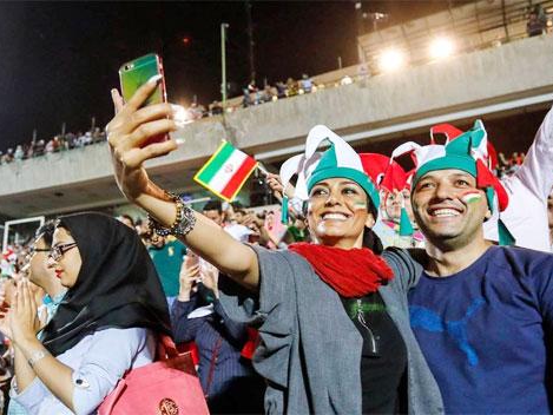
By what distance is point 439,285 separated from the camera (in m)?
1.75

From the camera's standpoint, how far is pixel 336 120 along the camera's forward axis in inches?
753

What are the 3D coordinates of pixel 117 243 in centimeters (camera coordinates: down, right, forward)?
(16, -70, 220)

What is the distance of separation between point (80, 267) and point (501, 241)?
1.93m

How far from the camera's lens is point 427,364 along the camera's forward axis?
5.34 feet

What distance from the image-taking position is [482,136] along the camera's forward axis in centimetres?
207

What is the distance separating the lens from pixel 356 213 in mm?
1940

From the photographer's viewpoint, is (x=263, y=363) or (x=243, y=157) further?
(x=243, y=157)

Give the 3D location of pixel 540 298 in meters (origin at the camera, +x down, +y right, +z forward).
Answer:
(0.29, 0.84, 1.55)

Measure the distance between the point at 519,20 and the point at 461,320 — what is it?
23.5m

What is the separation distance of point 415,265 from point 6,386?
240 cm

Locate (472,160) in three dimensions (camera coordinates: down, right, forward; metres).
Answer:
(-0.18, 0.76, 1.89)

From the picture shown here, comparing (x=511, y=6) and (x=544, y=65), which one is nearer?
(x=544, y=65)

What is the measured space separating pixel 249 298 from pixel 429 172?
0.87m

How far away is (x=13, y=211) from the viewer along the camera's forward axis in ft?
98.2

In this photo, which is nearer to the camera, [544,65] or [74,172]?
[544,65]

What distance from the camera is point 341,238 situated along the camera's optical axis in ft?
6.21

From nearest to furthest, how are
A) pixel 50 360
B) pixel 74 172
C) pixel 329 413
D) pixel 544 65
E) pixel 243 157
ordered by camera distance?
pixel 329 413 → pixel 50 360 → pixel 243 157 → pixel 544 65 → pixel 74 172

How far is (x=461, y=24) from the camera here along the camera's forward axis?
74.2 ft

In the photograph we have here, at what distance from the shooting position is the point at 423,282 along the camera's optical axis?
182 cm

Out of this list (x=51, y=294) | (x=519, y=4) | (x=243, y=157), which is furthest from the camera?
(x=519, y=4)

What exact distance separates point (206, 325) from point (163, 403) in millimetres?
823

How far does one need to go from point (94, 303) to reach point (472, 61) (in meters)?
17.6
